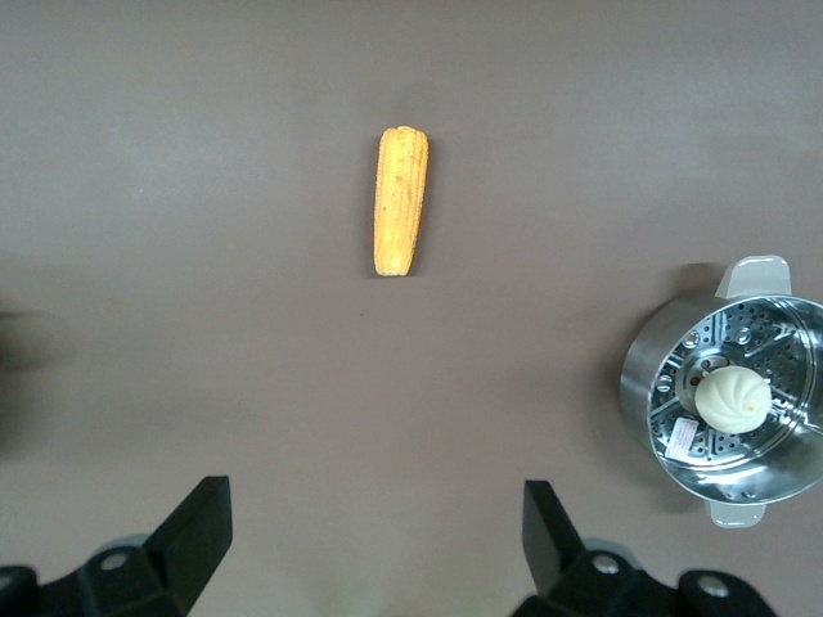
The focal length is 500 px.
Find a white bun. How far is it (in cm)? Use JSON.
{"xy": [731, 396], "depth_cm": 55.9}
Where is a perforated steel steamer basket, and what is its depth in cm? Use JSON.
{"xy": [642, 373], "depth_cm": 54.7}
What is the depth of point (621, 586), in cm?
9.8
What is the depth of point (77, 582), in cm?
10.2
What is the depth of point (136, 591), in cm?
9.7
